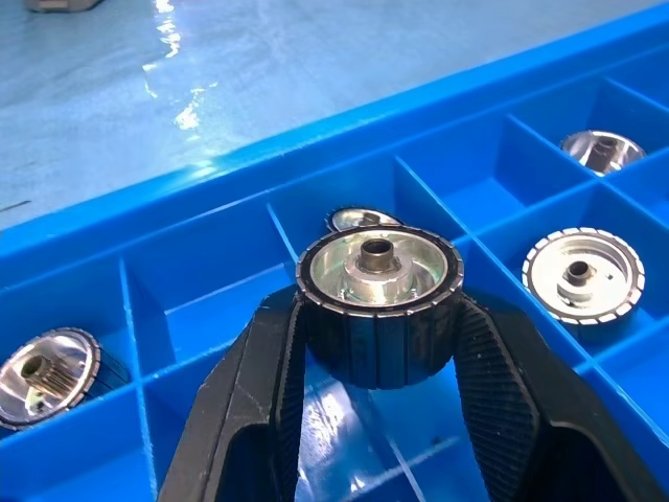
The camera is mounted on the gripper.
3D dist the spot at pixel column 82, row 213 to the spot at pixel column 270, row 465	115 mm.
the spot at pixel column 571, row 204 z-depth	162 mm.
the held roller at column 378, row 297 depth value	83 mm.
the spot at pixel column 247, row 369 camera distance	67 mm.
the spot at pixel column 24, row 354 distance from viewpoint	145 mm.
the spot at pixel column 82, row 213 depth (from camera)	137 mm.
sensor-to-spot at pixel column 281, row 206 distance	158 mm.
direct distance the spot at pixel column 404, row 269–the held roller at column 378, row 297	9 mm.
